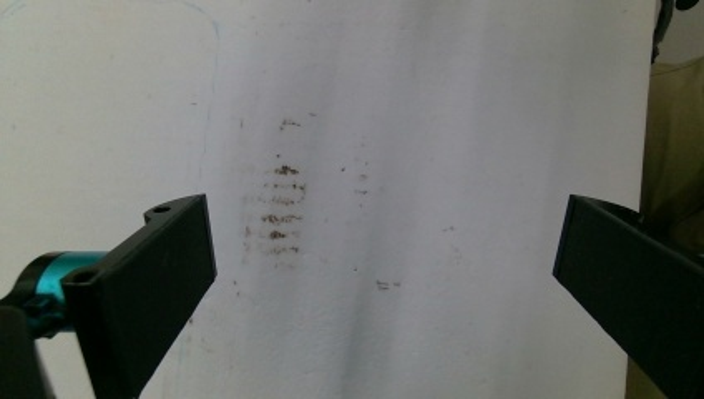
**What distance is the point at [269, 135] from the camera at?**
Approximately 256 millimetres

**Tell me the distance from the viewpoint to the point at [85, 240].**
Approximately 261 millimetres

**Is the point at [229, 138] more distant from the camera than 100 millimetres? Reply YES or NO.**
YES

